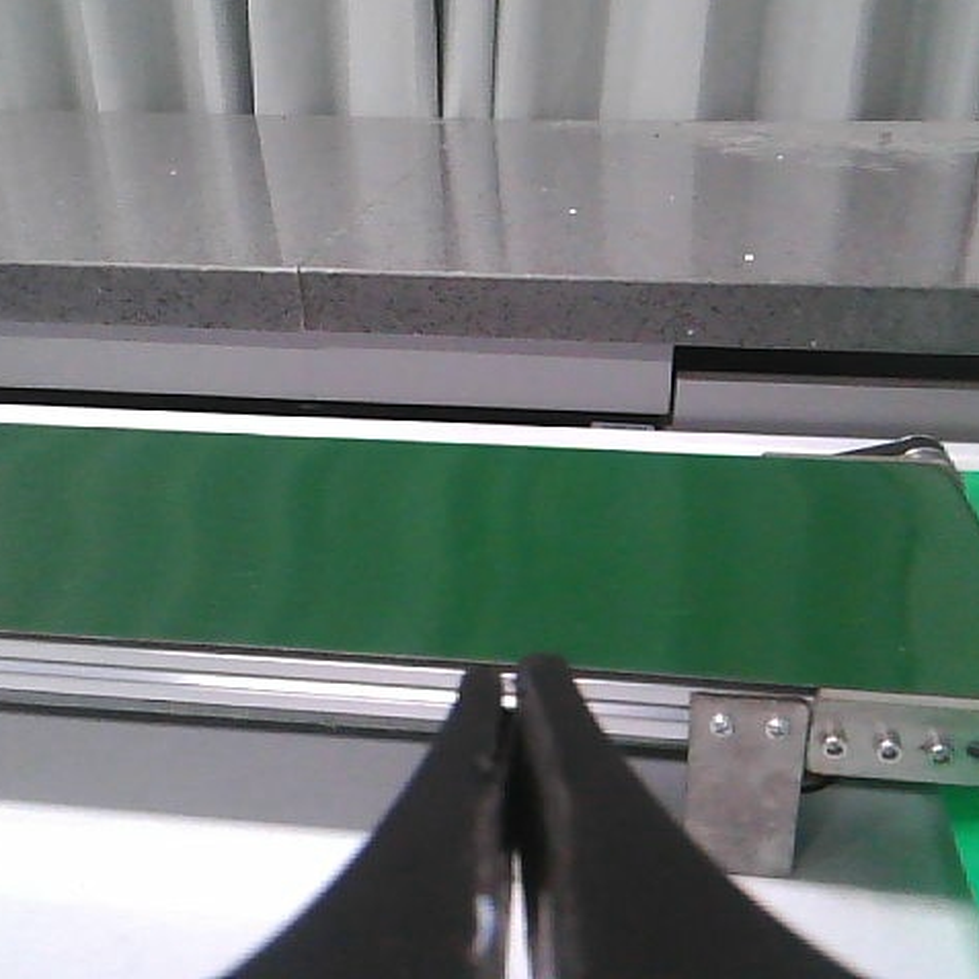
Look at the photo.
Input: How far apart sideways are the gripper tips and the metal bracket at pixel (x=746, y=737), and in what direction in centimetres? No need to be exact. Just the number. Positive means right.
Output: 7
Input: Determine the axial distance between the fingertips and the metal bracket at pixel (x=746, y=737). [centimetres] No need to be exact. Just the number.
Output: 15
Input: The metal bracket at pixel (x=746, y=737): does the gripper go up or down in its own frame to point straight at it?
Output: down
